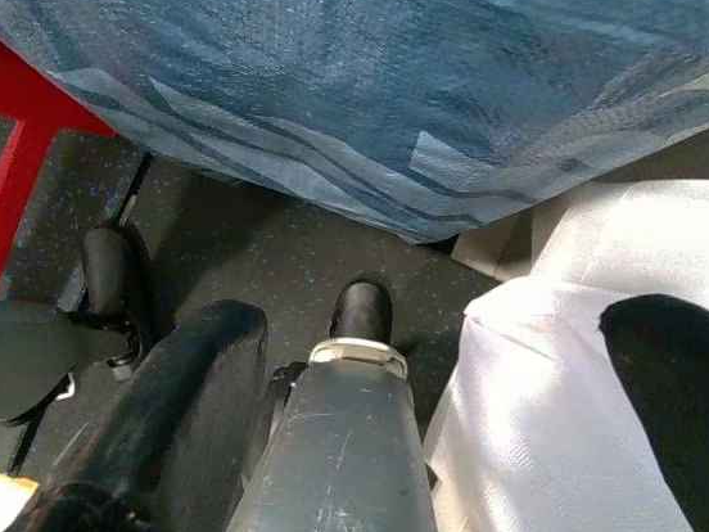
Does the gap between the lens and the spot at pixel 263,231 exceed 100 centimetres?
(1) Yes
(2) No
Answer:
(2) No
Does the gap between the lens and the spot at pixel 283,188 exceed 80 centimetres?
(1) Yes
(2) No
Answer:
(2) No
Does the gap between the lens and the spot at pixel 416,157 exceed 30 centimetres?
(1) Yes
(2) No
Answer:
(2) No
